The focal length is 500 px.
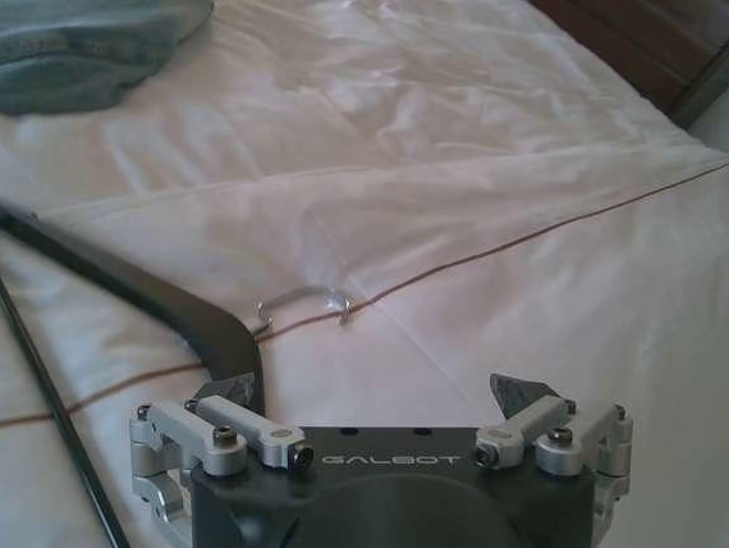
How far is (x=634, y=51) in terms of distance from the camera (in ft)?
9.14

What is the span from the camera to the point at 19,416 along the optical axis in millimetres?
293

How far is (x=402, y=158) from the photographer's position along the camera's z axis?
72.9 centimetres

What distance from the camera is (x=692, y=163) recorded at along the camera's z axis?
41.05 inches

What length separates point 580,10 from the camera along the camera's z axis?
2.95 meters

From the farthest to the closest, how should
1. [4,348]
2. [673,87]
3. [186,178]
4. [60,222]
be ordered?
[673,87] > [186,178] > [60,222] > [4,348]

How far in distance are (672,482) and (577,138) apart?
2.579 feet

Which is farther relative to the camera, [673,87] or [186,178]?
[673,87]

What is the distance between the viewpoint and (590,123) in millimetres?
1164

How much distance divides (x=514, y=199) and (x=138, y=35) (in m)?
0.51

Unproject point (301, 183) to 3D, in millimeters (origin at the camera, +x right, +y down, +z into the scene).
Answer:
(-66, -94, 522)

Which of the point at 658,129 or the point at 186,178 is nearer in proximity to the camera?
the point at 186,178

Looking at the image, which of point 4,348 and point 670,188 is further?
point 670,188

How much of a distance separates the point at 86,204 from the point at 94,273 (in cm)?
9.0

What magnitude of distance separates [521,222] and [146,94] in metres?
0.48

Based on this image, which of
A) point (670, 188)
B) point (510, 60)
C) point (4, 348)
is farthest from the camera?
point (510, 60)

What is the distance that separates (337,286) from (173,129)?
28.0cm

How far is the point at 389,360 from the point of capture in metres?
0.40

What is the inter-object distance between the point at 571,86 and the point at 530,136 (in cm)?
51.4

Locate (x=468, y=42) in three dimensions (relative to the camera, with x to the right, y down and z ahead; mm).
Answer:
(247, -548, 1182)

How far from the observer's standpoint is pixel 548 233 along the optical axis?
0.60 meters

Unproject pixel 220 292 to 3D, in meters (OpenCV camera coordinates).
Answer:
(-0.118, 0.015, 0.406)

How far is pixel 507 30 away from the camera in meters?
1.38
